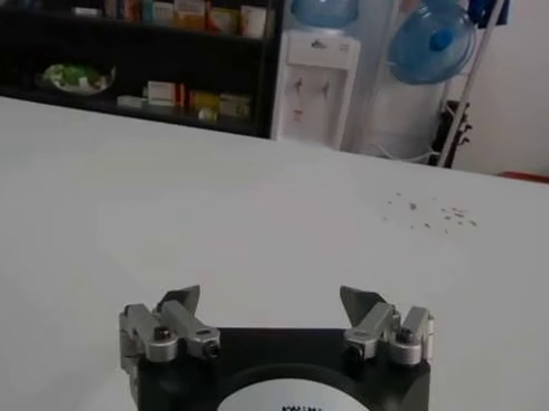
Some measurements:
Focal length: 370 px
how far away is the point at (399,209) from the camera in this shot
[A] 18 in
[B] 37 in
[A]
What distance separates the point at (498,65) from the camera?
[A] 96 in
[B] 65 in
[B]
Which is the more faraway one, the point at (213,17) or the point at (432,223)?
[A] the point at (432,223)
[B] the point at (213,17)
[B]
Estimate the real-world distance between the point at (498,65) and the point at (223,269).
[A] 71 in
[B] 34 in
[A]
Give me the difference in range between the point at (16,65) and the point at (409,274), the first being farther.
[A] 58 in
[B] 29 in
[A]
